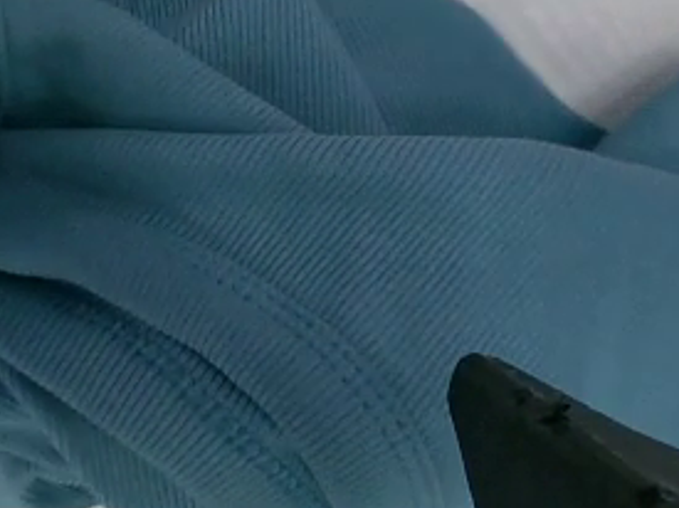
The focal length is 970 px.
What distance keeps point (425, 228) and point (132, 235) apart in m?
0.05

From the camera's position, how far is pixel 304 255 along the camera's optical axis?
0.559ft

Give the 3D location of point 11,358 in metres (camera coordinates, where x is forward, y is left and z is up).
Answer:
(0.162, 0.057, -0.018)

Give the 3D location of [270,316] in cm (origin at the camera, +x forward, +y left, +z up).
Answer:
(16.9, 1.2, -1.1)

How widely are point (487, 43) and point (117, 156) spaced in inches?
3.48

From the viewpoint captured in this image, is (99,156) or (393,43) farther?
(393,43)

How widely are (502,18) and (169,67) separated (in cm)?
8.9

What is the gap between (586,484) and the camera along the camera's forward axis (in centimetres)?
11.1

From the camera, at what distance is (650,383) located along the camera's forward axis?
0.18 meters

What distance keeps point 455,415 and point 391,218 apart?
3.6cm

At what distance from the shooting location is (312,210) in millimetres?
171

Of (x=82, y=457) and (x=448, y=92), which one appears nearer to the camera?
(x=82, y=457)

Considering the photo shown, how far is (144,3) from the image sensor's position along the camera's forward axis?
7.34 inches

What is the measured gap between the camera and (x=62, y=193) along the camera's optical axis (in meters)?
0.17

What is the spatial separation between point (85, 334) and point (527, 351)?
0.08m

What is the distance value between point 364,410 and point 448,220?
3.6 cm

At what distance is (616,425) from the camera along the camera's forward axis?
12.0 centimetres

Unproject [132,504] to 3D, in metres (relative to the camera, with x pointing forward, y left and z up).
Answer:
(0.178, 0.039, -0.048)

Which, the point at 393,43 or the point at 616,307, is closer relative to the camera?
the point at 616,307

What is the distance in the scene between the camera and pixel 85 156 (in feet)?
0.56

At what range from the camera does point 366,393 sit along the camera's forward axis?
0.17m
